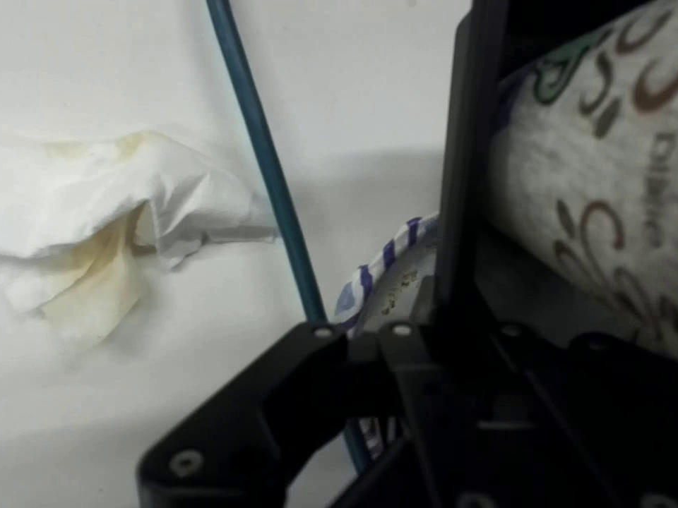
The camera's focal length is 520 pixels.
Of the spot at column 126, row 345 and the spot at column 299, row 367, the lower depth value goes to the spot at column 299, row 367.
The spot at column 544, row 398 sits 0.094 metres from the camera.
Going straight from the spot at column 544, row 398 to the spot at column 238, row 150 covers 0.175 metres.
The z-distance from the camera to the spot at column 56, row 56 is 0.208 metres.
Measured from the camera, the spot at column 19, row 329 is 0.234 metres away.
